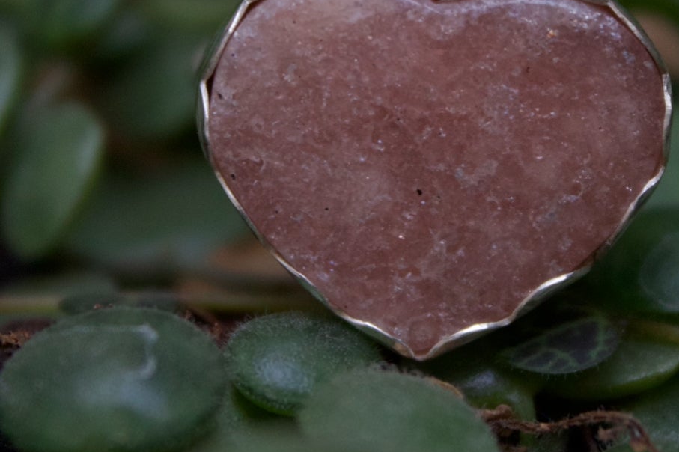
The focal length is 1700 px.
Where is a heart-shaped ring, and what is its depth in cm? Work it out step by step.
Pixel: (433, 140)
Edge pixels: (200, 124), (663, 148)
Apparent size = sqrt((663 - 200)**2 + (148 - 124)**2) = 464 px
True size ~ 2.3 cm
Distance = focal length * true size / apparent size = 1700 * 2.3 / 464 = 8.4 cm
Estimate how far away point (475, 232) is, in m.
0.09
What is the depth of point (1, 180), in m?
0.11
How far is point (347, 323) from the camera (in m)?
0.09
